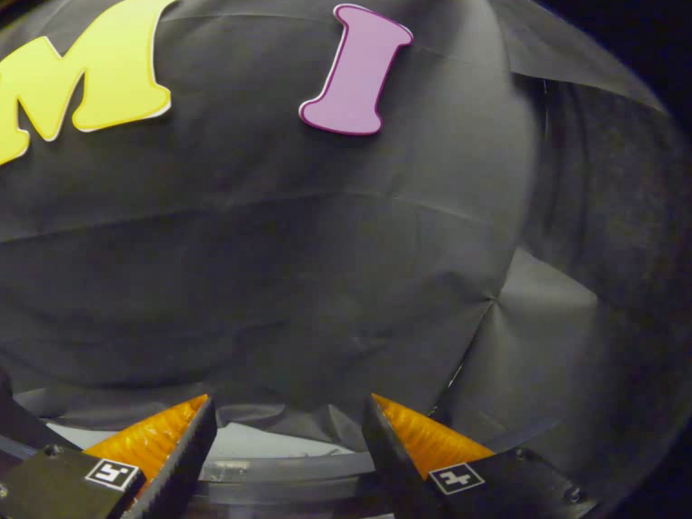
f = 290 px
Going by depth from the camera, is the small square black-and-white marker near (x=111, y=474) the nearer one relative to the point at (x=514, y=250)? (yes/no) yes
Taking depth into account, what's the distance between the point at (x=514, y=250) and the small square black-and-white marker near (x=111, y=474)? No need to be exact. It's about 61 centimetres.
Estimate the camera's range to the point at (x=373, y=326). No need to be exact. Roughly 57 centimetres.
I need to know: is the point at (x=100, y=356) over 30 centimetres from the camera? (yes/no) yes
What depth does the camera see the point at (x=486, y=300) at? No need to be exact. Around 54 centimetres.
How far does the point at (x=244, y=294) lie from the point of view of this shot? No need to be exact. The camera is 50 centimetres from the point at (x=244, y=294).
